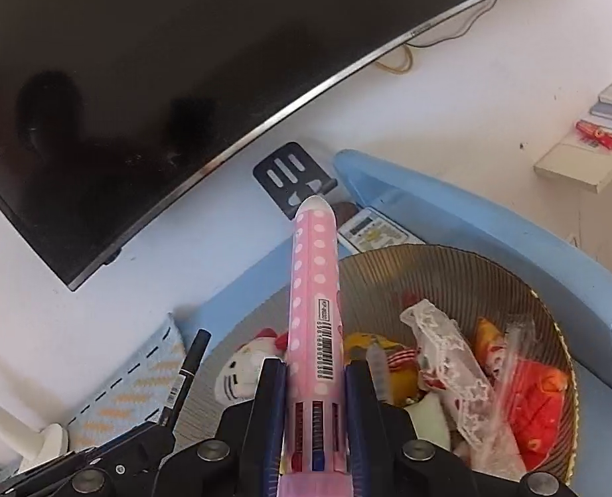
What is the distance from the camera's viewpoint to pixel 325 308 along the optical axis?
0.131m

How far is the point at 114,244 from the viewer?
0.391 metres

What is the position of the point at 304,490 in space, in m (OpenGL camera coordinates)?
(-0.001, -0.063, -0.093)

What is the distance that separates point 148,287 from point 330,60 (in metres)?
0.368

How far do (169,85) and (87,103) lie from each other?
8.3cm

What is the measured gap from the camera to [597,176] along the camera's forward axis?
1.725ft

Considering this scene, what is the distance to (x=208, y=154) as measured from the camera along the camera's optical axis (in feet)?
1.276

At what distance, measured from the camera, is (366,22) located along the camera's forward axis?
383mm

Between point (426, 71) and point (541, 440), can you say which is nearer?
point (541, 440)

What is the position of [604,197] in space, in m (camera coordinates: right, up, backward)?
(0.662, 0.123, -0.731)

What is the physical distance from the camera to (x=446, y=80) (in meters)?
0.533

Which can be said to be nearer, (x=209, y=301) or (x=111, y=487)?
(x=111, y=487)

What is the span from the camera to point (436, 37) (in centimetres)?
50.3

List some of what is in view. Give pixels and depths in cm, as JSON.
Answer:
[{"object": "fat pink polka-dot pen", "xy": [316, 292], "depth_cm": 13.4}]

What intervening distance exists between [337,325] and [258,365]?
12.3 centimetres

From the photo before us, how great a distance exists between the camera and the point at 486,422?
0.154m

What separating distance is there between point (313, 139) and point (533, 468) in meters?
0.452

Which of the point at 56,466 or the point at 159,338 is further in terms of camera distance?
the point at 159,338
